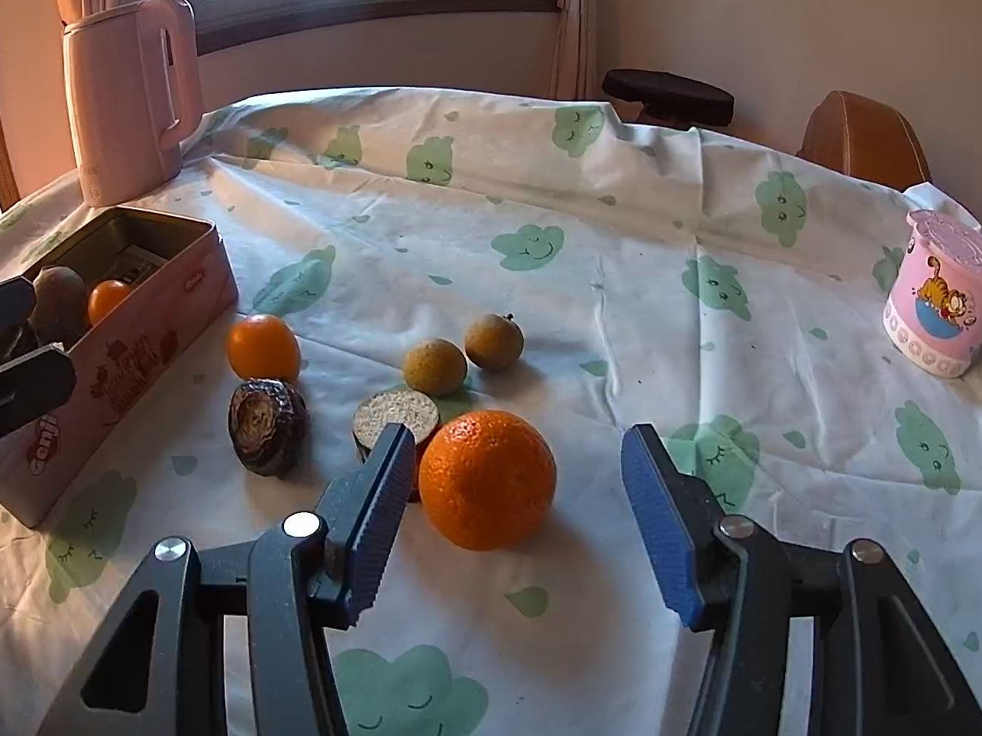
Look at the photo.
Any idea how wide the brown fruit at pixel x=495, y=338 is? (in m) 0.026 m.
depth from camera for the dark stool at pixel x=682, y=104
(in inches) 67.2 in.
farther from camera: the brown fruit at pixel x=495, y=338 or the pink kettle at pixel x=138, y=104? The pink kettle.
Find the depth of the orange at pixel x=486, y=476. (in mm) 132 mm.
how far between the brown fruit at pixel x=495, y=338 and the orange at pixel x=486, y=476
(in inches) 3.2 in.
